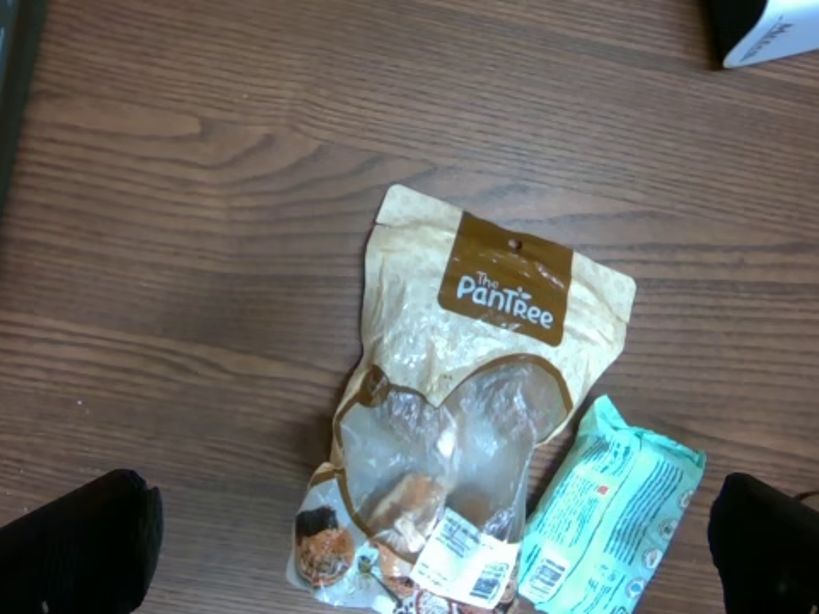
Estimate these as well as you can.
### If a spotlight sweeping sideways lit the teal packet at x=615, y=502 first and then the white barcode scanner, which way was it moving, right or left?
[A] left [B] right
[B] right

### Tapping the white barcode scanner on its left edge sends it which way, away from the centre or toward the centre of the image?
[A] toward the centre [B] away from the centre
[B] away from the centre

